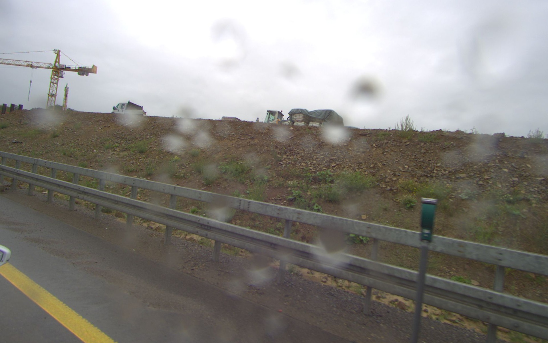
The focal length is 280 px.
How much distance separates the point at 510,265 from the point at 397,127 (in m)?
11.0

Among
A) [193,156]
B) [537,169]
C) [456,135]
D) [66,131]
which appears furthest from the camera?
[66,131]

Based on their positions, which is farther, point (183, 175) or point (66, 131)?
point (66, 131)

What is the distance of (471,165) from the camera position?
988 centimetres

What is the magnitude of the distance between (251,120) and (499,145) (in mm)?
13057

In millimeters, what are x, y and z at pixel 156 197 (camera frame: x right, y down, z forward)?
(-4602, 678, 10921)

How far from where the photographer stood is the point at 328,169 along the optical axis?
37.4 ft

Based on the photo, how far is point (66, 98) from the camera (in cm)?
6742

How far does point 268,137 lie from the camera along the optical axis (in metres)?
15.4

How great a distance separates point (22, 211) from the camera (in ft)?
21.5

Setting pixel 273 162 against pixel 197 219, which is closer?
pixel 197 219

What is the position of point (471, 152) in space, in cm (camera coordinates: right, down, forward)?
(732, -96, 1054)

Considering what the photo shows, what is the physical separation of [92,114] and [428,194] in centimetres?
2982

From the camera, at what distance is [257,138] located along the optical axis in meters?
15.5

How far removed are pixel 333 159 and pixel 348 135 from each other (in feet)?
8.60

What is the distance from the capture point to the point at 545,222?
6.16m

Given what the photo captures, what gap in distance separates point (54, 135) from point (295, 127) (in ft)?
62.7

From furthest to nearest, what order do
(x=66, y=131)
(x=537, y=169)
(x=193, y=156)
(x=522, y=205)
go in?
(x=66, y=131) > (x=193, y=156) > (x=537, y=169) > (x=522, y=205)

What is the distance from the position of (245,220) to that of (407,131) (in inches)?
336

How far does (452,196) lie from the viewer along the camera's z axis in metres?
8.65

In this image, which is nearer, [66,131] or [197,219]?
[197,219]

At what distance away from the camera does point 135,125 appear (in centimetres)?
2122

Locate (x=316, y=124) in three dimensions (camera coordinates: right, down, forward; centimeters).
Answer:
(277, -355, 1911)
